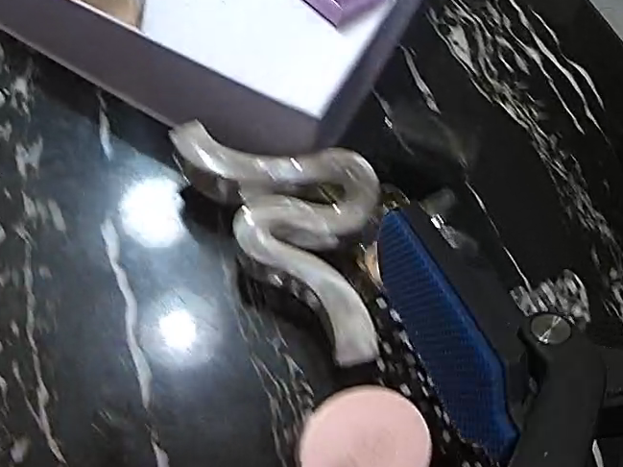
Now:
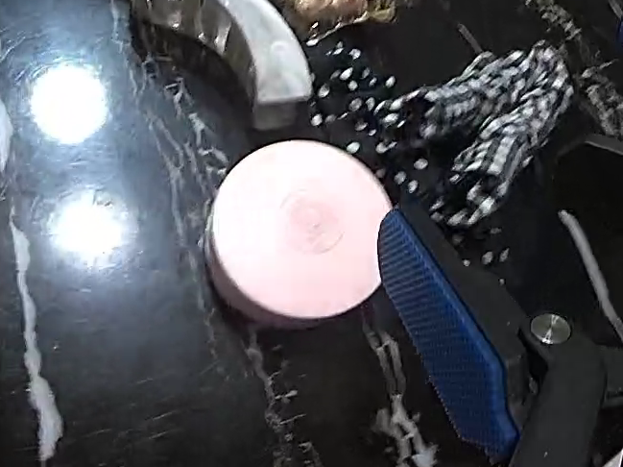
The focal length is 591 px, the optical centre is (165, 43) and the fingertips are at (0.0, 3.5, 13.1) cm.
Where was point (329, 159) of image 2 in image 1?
[388, 402]
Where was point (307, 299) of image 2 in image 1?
out of view
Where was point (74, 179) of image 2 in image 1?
[199, 410]
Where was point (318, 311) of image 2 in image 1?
out of view
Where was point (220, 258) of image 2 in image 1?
out of view
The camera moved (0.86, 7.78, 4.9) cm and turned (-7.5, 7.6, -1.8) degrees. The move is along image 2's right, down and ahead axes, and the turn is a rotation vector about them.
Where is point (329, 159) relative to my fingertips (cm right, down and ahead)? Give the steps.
In image 1: (388, 402)
Lens distortion: too large to triangulate
Depth by eye ≈ 15.3 cm
Right of the camera ≈ 4.4 cm
Down from the camera ≈ 3.1 cm
From the fingertips = (right, down, depth) - fingertips = (4.4, 3.1, 15.3) - (0.0, 3.5, 13.1) = (4.4, -0.4, 2.2) cm
Between the fingers? no
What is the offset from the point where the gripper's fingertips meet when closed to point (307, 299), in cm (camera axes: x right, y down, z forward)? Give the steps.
In image 1: out of view, so can't triangulate
Depth by eye ≈ 13.1 cm
Right of the camera ≈ 3.4 cm
Down from the camera ≈ 6.2 cm
From the fingertips = (right, down, depth) - fingertips = (3.4, 6.2, 13.1) - (0.0, 3.5, 13.1) = (3.4, 2.7, 0.0) cm
Between the fingers? no
